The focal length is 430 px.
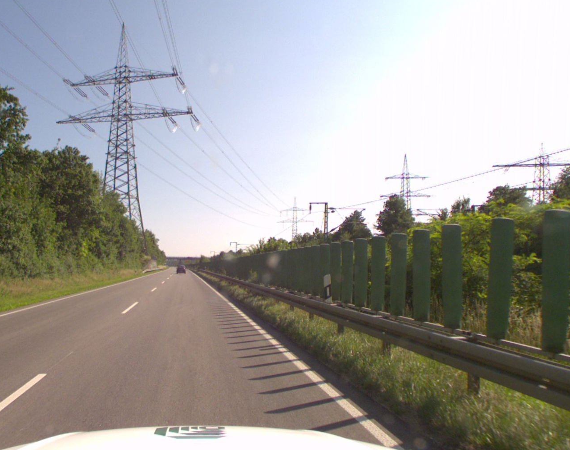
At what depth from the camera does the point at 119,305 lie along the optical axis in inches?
613

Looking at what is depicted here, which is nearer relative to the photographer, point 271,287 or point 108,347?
point 108,347

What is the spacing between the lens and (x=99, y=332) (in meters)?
9.10

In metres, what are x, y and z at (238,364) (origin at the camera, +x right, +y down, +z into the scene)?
(-0.72, 2.08, 6.38)

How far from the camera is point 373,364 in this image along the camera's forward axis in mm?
6242

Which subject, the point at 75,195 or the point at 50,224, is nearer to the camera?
the point at 50,224

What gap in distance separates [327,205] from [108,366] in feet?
115

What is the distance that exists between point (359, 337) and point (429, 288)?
2.44 m

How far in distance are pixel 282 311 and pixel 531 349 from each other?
29.4ft

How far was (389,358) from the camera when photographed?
21.4 feet

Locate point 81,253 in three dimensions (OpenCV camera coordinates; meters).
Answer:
(-20.27, 2.69, 39.56)

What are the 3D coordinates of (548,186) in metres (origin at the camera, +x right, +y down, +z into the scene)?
(26.97, -3.72, 54.65)

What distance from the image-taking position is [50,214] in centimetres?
2910

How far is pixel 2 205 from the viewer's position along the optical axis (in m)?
20.1

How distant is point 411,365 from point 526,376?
2265 mm

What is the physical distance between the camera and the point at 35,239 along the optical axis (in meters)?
26.2

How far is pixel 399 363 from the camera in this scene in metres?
6.42

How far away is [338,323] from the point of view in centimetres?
808

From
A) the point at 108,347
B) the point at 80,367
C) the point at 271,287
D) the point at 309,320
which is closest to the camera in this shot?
the point at 80,367

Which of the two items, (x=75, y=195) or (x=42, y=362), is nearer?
(x=42, y=362)

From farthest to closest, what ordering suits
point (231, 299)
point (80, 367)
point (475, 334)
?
1. point (231, 299)
2. point (80, 367)
3. point (475, 334)

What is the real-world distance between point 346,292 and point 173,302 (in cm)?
1031

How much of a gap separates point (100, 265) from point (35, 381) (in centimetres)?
4625
